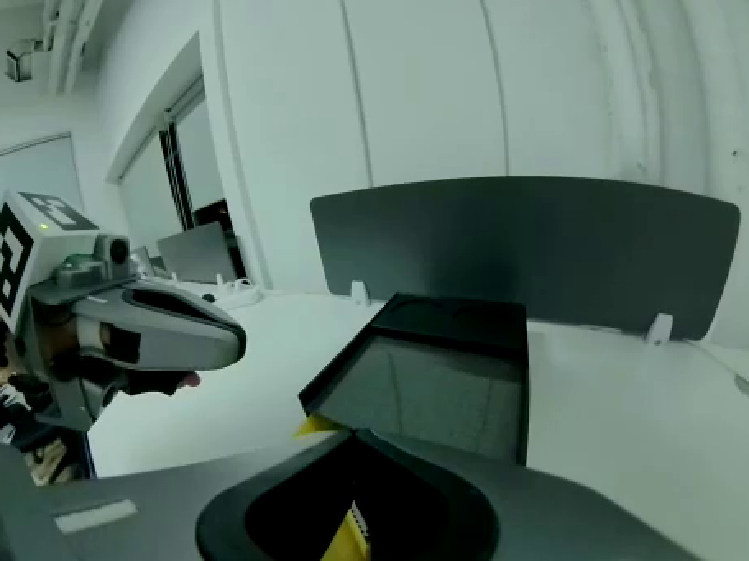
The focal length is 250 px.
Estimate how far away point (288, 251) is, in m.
0.775
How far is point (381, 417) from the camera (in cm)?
21.7
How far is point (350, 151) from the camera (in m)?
0.533
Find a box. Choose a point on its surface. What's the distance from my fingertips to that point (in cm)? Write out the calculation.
Where the fingertips would meet: pixel (338, 427), depth ≈ 10.7 cm
Box: pixel (441, 373), depth ≈ 25.5 cm
Ahead = object depth - fingertip depth = 25.5 - 10.7 = 14.8 cm
Right of the fingertips ≈ 10.1 cm
Down from the fingertips ≈ 1.4 cm
Distance = √(ahead² + right² + down²) = √(14.8² + 10.1² + 1.4²) = 18.0 cm
